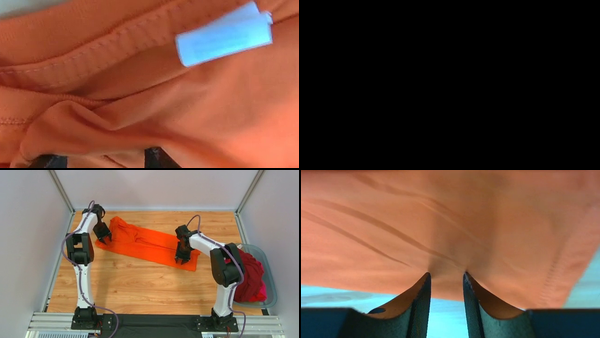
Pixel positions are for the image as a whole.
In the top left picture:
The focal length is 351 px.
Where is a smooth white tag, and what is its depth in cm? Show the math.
Position in the image: (224, 34)
Edge pixels: (176, 46), (271, 19)
Size in the image = sqrt((271 - 176)^2 + (46 - 19)^2) = 99 px
Real size ≈ 3.0 cm
Distance = focal length * real size / size in the image = 351 * 3.0 / 99 = 10.6 cm
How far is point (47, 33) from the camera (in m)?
0.111
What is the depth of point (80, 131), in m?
0.128
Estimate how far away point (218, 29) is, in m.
0.108
